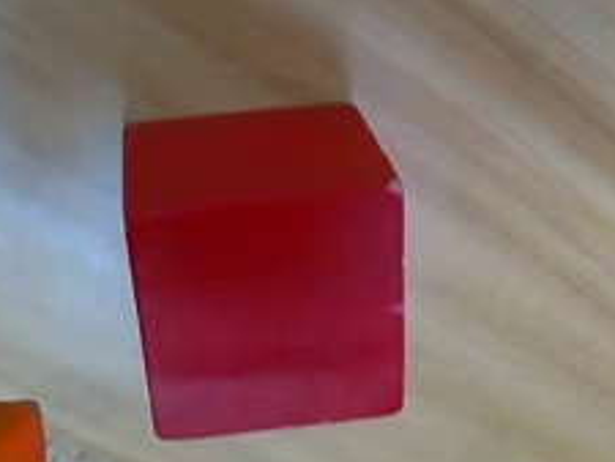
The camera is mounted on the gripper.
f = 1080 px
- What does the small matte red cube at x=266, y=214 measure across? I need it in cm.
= 3.9
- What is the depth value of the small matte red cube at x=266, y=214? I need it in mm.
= 152
